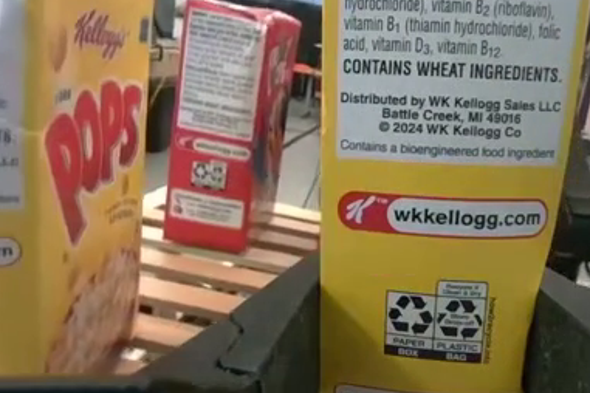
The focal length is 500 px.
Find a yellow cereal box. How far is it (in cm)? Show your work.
Pixel: (451, 181)
Opposite edges: (320, 179), (562, 182)
Size in pixels = sqrt((562 - 320)^2 + (182 - 179)^2) = 242 px
True size: about 3.9 cm
Depth = focal length * true size / size in pixels = 500 * 3.9 / 242 = 8.1 cm
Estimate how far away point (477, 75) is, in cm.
7.7
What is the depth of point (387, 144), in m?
0.080
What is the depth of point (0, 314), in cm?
11.0
